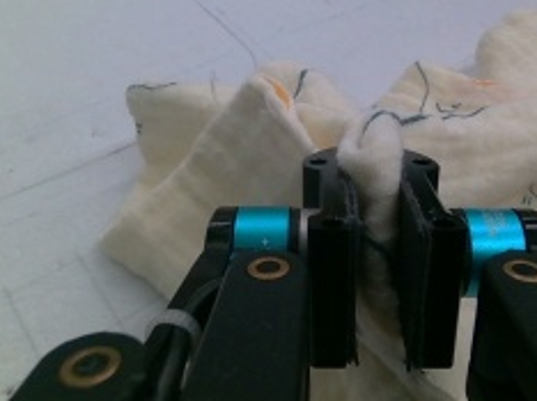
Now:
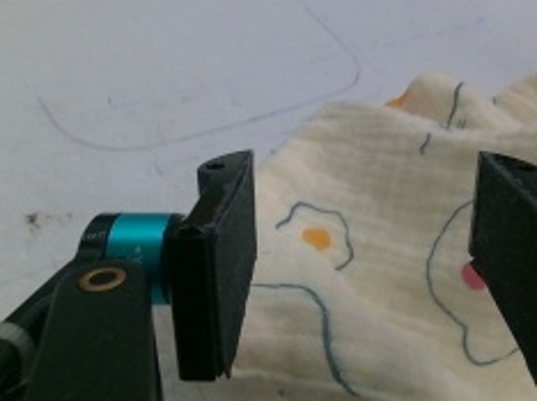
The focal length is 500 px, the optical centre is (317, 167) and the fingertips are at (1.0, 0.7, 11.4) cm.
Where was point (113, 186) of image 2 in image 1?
out of view
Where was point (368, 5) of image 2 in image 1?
out of view
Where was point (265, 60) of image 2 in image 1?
[139, 74]
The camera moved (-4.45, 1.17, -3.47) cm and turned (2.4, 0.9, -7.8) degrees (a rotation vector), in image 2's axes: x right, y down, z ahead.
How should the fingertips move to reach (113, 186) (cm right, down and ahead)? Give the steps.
Match in image 1: out of view, so can't triangulate
Estimated depth ~ 16.5 cm
Right of the camera = (x - centre x) * depth / focal length = (113 - 317) * 16.5 / 500 = -6.7 cm
Down from the camera = (y - centre y) * depth / focal length = (186 - 167) * 16.5 / 500 = 0.6 cm
From the fingertips = (right, down, depth) - fingertips = (-6.7, 0.6, 16.5) - (1.0, 0.7, 11.4) = (-7.7, -0.1, 5.1) cm
Would the fingertips close on that exact spot? no
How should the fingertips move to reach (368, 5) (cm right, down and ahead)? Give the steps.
Match in image 1: out of view, so can't triangulate
Estimated depth ~ 29.8 cm
Right of the camera = (x - centre x) * depth / focal length = (368 - 317) * 29.8 / 500 = 3.0 cm
Down from the camera = (y - centre y) * depth / focal length = (5 - 167) * 29.8 / 500 = -9.7 cm
From the fingertips = (right, down, depth) - fingertips = (3.0, -9.7, 29.8) - (1.0, 0.7, 11.4) = (2.0, -10.4, 18.4) cm
Would the fingertips close on that exact spot? no
